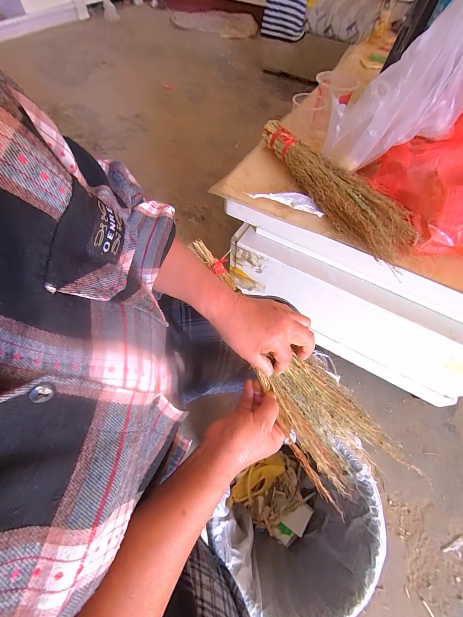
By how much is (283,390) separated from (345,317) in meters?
0.353

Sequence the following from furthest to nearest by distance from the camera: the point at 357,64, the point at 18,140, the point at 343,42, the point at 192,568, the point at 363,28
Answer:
1. the point at 343,42
2. the point at 363,28
3. the point at 357,64
4. the point at 192,568
5. the point at 18,140

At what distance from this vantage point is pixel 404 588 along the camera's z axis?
54.3 cm

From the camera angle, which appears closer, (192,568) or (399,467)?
(192,568)

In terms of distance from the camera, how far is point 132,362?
173 mm

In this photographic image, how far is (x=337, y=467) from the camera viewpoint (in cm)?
30.9

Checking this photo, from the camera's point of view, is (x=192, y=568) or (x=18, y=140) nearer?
(x=18, y=140)

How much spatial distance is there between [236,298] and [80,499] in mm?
218

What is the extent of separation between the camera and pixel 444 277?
0.384 metres

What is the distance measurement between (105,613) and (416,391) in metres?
0.769

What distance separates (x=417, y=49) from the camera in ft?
0.890

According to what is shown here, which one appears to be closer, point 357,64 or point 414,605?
point 414,605

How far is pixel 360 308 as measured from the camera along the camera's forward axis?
0.541 meters

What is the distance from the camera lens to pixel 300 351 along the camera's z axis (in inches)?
12.63

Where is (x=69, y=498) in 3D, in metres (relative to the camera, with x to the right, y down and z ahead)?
(-0.092, 0.108, 0.139)

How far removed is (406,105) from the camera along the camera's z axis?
0.308 m

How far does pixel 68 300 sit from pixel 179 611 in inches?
12.13

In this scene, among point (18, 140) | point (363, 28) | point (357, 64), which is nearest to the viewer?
point (18, 140)

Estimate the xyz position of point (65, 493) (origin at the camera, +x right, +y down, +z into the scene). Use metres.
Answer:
(-0.094, 0.105, 0.139)

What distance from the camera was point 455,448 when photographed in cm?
67.4

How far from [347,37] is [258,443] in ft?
6.439

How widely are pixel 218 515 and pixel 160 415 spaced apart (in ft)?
0.869

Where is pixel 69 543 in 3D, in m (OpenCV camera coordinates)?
(-0.088, 0.128, 0.134)
